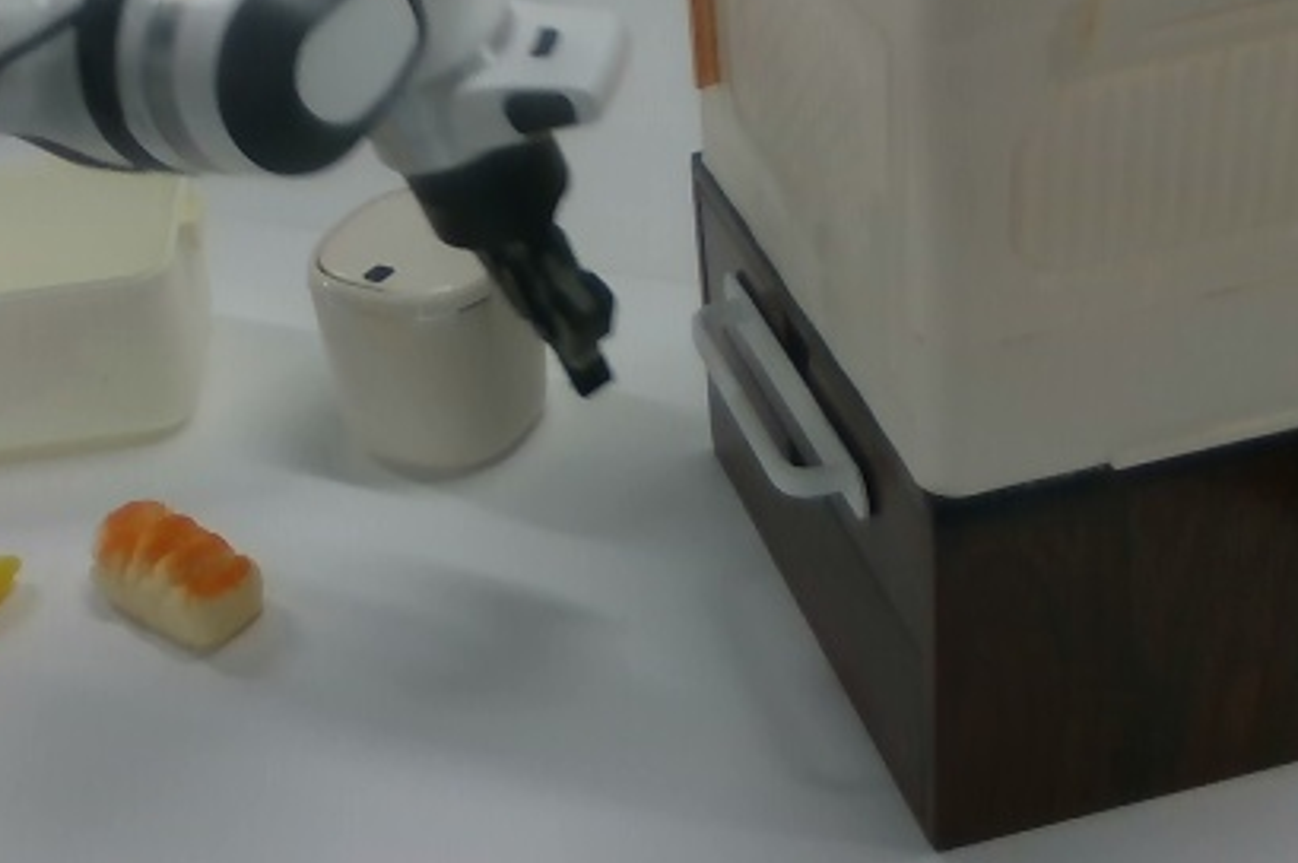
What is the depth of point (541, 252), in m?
0.920
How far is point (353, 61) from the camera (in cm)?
78.3
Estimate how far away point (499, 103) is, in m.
0.856
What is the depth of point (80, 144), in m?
0.841
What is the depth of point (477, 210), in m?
0.902
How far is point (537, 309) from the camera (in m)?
0.959
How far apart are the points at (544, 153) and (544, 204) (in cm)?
2.4
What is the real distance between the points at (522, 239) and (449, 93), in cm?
9.2
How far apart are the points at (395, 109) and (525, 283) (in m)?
0.128
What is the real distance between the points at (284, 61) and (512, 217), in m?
0.180
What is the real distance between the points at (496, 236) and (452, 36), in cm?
10.8
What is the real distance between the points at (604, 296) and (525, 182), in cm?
6.8
